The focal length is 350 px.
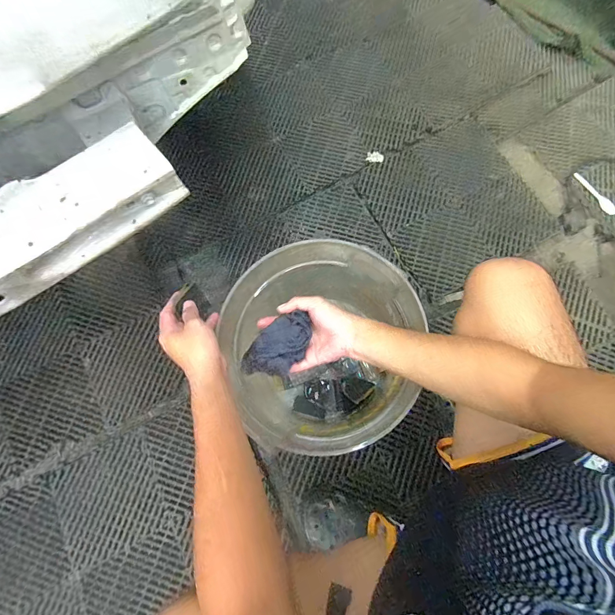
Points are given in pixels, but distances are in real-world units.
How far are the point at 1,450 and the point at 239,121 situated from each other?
96.1 centimetres

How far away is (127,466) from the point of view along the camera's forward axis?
77.7cm

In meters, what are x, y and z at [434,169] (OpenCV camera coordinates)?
(0.342, -0.370, 0.881)

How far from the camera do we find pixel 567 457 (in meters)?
0.345

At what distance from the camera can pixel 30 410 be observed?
2.644ft

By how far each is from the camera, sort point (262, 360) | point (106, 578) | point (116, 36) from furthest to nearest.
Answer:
point (106, 578)
point (262, 360)
point (116, 36)

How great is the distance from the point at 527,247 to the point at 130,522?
1081 millimetres

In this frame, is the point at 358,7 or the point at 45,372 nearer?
the point at 45,372

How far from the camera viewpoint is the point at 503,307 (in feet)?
1.411

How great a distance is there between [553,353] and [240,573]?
0.408 metres

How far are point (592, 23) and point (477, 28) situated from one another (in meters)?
0.353

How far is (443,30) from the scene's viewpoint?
0.952 metres

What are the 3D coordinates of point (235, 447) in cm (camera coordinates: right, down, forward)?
(-7.9, 15.5, 40.4)

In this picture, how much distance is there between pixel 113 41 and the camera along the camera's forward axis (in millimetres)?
306

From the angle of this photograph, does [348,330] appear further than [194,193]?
No

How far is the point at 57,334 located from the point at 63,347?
35mm

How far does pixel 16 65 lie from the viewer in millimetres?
277

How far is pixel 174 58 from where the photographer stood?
0.428 meters

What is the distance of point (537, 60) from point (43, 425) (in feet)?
5.170

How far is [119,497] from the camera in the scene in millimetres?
761

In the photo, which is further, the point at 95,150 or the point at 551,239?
the point at 551,239

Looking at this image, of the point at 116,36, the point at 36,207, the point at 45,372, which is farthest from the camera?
the point at 45,372

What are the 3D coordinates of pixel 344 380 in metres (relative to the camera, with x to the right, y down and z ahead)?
(0.082, 0.152, 0.743)
